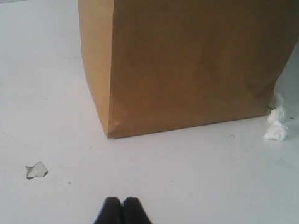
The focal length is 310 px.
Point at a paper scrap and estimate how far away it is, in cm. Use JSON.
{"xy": [35, 169], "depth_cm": 31.4}
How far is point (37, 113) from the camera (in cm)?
38.2
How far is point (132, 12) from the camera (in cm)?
25.5
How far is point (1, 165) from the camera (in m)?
0.316
